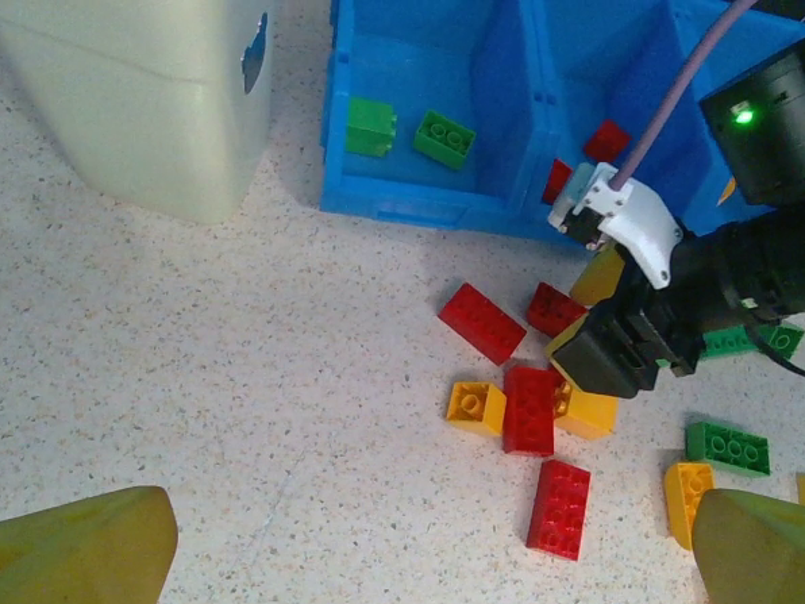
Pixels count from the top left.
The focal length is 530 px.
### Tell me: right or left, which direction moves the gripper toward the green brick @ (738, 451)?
right

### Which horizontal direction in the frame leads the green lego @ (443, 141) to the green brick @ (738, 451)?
right

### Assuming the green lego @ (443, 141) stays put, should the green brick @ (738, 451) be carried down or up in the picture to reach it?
up

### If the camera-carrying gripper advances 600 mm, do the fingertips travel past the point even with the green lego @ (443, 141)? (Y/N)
Y

